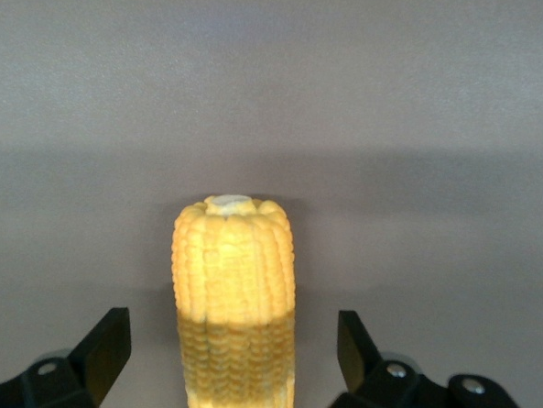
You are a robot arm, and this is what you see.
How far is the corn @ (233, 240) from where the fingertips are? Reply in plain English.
The gap from the gripper tips to the corn @ (233, 240) is around 0.054 m.

